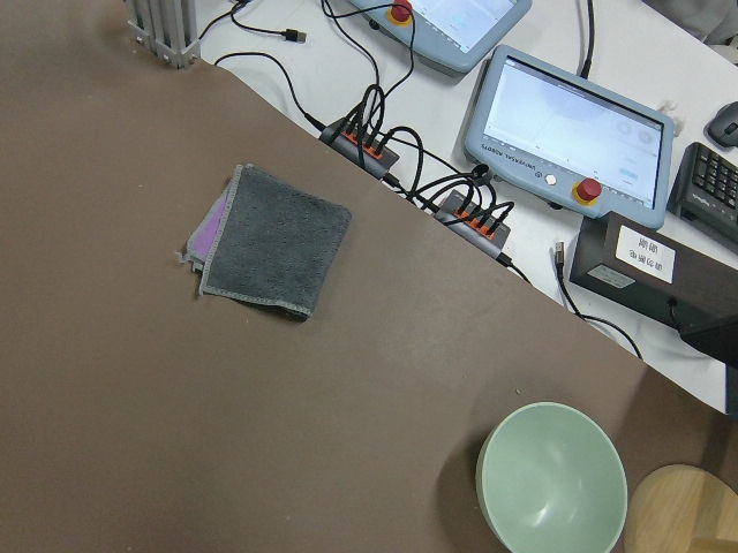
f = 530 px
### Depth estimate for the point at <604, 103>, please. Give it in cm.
79.0 cm

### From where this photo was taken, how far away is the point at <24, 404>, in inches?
16.6 in

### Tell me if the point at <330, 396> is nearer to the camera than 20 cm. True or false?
False

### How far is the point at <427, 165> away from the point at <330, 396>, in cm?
36.4 cm

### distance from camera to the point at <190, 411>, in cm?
44.9 cm

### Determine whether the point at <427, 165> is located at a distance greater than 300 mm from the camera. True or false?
True

